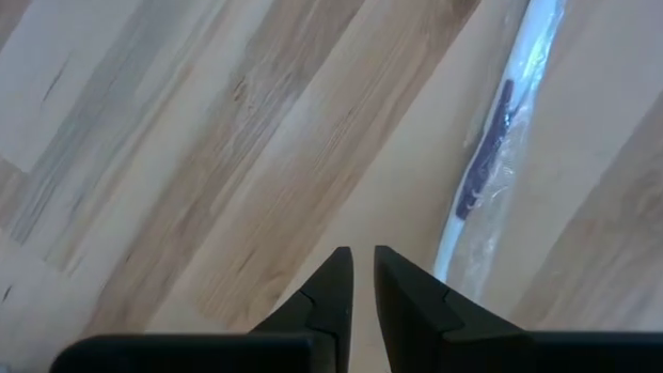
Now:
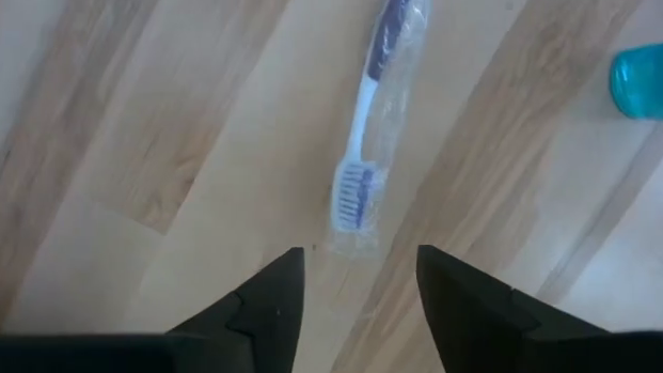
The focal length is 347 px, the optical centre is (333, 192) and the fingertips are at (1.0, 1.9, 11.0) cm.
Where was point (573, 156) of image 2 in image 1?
out of view
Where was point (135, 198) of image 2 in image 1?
[225, 306]
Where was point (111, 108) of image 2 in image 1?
[220, 221]
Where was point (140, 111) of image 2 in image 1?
[243, 227]
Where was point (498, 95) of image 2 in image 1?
[591, 239]
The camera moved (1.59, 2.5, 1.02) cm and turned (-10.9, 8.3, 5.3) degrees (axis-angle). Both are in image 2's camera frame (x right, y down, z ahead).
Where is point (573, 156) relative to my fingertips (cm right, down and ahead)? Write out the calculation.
Same point in image 1: out of view, so can't triangulate
Depth ≈ 16.8 cm
Right of the camera ≈ 11.8 cm
Down from the camera ≈ -1.8 cm
Offset = (right, down, depth) - fingertips = (11.8, -1.8, 16.8) - (1.0, 1.9, 11.0) = (10.8, -3.7, 5.8) cm
Would closing now pinch that exact spot? no
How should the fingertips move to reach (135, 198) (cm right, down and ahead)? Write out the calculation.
Same point in image 1: (225, 306)
Lens distortion: small
With the camera's turn undone = (225, 306) rotated by (10.9, -8.3, -5.3) degrees = (182, 252)
Parallax in y = 252 - 198 = 54 px
Pixels from centre = 252 - 192 = 60 px
Depth = (focal length · move down - pixels from centre · move ahead) / parallax = (347 · 2.5 - 60 · 1.02) / 54 = (867.5 - 61.2) / 54 = 806.3 / 54 = 14.9 cm
Right of the camera = (x - centre x) · depth / focal length = (135 - 333) · 14.9 / 347 = -8.5 cm
Down from the camera = (y - centre y) · depth / focal length = (198 - 192) · 14.9 / 347 = 0.3 cm
Offset = (right, down, depth) - fingertips = (-8.5, 0.3, 14.9) - (1.0, 1.9, 11.0) = (-9.5, -1.6, 3.9) cm
Would closing now pinch that exact spot? no
